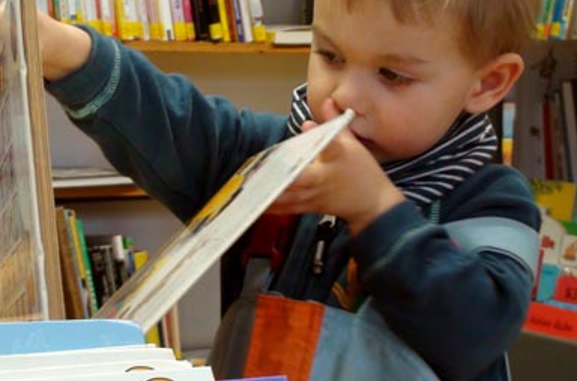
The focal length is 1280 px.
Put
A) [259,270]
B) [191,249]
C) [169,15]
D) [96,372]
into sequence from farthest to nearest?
1. [169,15]
2. [259,270]
3. [191,249]
4. [96,372]

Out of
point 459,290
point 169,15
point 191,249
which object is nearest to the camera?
point 191,249

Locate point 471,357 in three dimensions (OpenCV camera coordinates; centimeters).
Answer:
(15, 14, 107)

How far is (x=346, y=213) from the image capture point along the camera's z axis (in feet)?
3.44

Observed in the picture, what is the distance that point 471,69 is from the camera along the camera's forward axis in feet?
3.83

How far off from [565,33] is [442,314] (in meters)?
3.15

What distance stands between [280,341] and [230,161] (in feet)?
0.98

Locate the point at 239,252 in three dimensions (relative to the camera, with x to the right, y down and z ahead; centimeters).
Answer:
(-5, 6, 129)

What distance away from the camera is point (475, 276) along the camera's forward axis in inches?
41.8

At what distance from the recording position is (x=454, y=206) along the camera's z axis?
1.19 meters

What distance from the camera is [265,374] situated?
1.10m

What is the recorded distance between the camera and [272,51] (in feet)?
11.1

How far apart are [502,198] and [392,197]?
158mm

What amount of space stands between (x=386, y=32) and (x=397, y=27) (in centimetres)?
1

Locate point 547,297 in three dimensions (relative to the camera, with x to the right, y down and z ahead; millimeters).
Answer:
(465, 193, 2314)

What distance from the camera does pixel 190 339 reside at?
3.60 meters

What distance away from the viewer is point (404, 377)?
1070mm

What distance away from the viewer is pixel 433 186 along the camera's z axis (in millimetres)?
1174

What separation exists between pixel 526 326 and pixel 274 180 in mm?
1564

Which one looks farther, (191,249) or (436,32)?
(436,32)

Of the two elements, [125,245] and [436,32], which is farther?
[125,245]

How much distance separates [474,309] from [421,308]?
0.15 ft

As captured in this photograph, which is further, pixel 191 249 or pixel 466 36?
pixel 466 36
